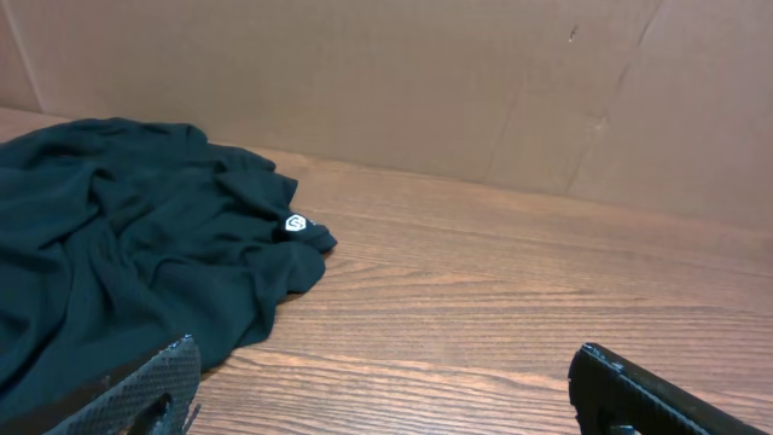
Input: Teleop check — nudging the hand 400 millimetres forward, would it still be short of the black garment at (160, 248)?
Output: no
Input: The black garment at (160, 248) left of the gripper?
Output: yes
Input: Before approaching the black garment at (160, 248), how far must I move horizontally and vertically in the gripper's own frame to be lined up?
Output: left by 186 millimetres, down by 90 millimetres
